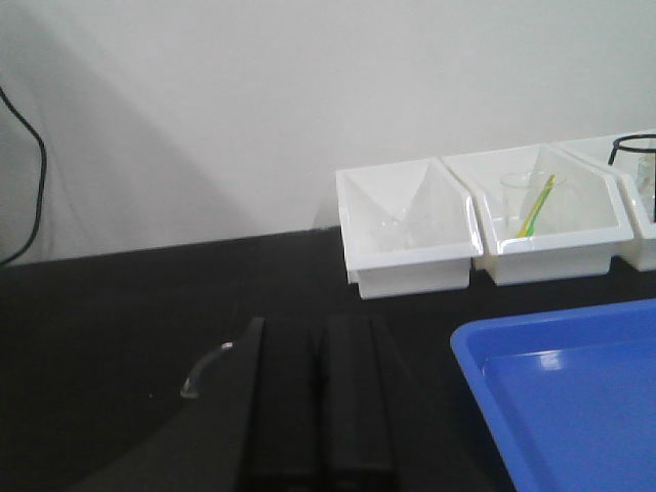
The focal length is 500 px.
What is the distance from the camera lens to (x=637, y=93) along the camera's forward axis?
781mm

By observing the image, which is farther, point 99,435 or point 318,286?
point 318,286

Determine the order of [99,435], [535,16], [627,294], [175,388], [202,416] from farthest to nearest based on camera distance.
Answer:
[535,16]
[627,294]
[175,388]
[99,435]
[202,416]

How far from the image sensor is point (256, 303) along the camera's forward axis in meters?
0.649

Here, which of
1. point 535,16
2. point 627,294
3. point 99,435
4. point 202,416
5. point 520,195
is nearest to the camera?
point 202,416

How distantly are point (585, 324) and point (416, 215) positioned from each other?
316 mm

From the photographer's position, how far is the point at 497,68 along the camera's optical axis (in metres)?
0.769

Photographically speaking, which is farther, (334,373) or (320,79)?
(320,79)

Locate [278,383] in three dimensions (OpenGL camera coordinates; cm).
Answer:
(-0.7, -2.8, -9.0)

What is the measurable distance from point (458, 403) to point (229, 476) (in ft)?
1.347

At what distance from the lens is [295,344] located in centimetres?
10.3

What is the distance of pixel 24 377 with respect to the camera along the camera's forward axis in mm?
565

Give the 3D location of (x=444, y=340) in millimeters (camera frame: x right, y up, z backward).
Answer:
(130, -118, -518)

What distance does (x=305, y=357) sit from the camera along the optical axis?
0.099 metres

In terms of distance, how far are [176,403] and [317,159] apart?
0.457 meters

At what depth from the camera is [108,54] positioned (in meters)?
0.771

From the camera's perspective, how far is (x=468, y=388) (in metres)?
0.448

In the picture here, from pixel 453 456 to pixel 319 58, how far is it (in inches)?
29.58

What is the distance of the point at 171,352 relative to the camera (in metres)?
0.572

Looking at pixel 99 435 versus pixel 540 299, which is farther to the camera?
pixel 540 299

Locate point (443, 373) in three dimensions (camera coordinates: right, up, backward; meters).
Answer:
(0.117, -0.138, -0.472)

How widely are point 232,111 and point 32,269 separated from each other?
0.441 metres

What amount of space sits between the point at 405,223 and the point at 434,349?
0.275 meters
